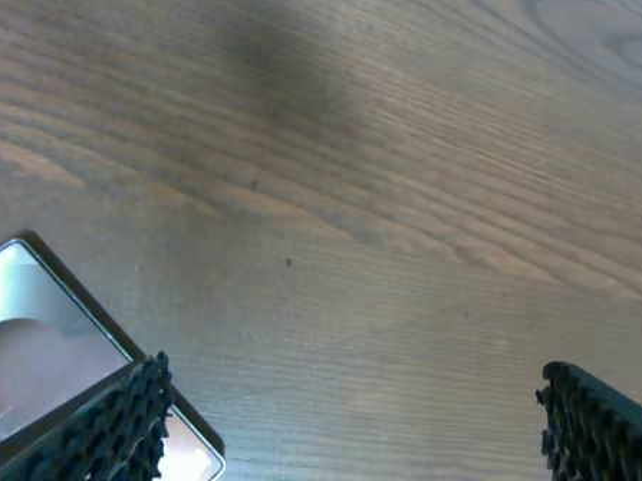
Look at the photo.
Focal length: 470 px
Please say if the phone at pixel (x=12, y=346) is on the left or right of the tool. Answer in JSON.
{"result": "left"}
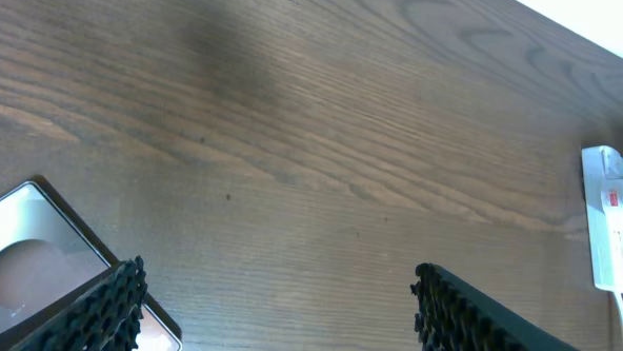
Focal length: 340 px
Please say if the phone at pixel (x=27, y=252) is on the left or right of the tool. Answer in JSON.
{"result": "left"}
